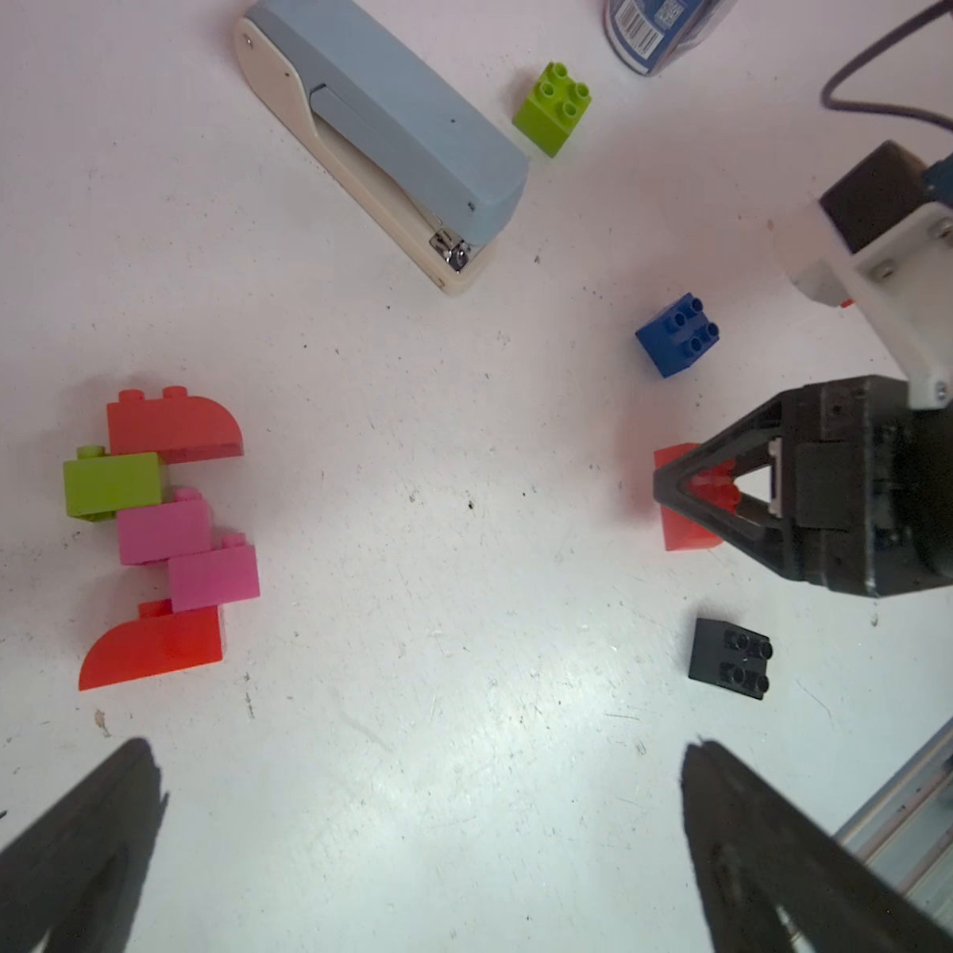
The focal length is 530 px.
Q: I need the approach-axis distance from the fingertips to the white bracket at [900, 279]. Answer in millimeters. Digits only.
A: 146
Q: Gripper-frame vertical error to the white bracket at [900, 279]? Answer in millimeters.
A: up by 57
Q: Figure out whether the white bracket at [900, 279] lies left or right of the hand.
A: right
